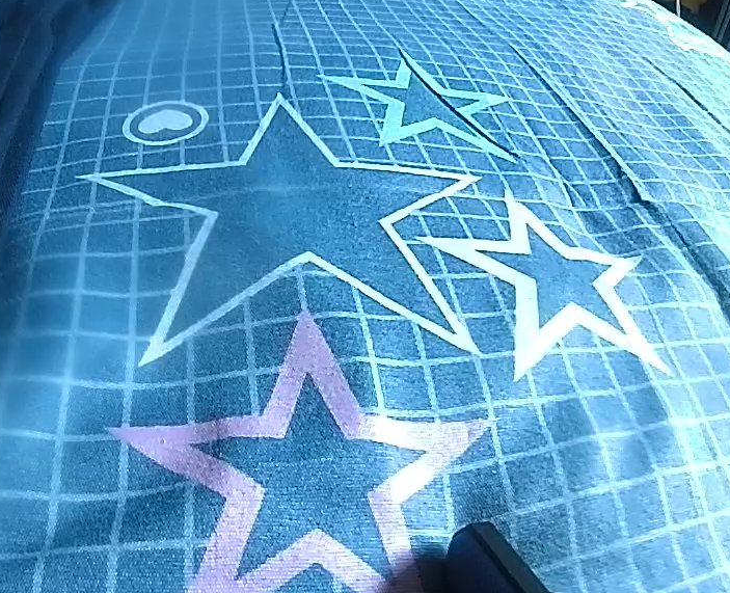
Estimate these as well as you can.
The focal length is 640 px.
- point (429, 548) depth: 11.9 centimeters
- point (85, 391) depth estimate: 12.8 centimeters
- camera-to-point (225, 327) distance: 14.8 centimeters
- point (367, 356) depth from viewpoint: 15.0 centimeters
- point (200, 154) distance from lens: 19.9 centimeters
